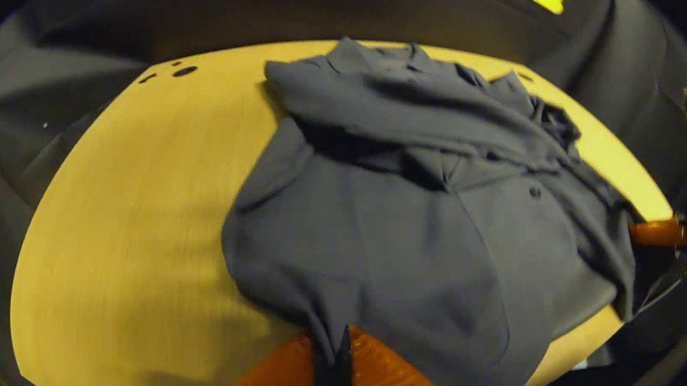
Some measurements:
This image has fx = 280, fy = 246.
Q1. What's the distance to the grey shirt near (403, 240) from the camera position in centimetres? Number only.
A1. 19.6

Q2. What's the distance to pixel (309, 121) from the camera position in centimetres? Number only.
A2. 26.1

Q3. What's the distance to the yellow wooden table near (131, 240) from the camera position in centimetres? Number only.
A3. 18.1

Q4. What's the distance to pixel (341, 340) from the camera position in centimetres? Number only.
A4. 12.4

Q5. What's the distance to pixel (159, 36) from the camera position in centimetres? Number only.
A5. 41.5

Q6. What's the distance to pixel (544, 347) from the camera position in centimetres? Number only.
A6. 12.5

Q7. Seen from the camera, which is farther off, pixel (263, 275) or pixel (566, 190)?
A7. pixel (566, 190)

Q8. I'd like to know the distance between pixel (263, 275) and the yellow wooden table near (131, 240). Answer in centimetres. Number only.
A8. 13.5

